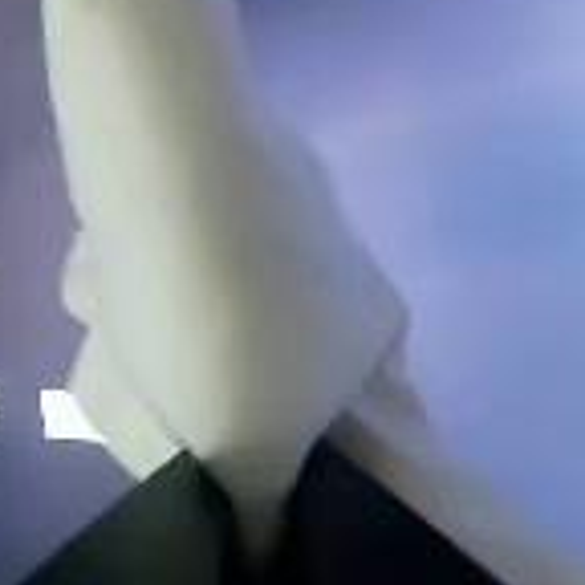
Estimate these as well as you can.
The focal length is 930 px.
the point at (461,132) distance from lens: 27.7 cm
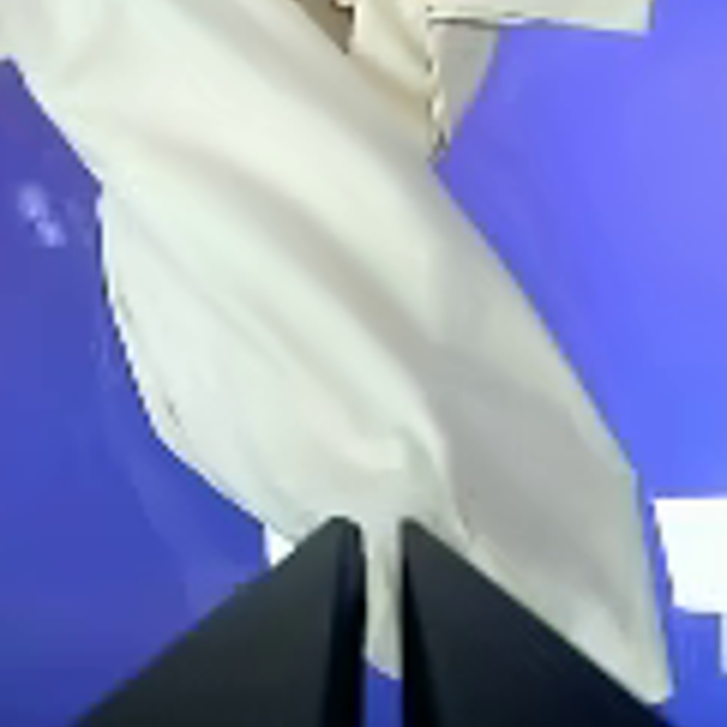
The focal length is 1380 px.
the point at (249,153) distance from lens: 52.5 cm
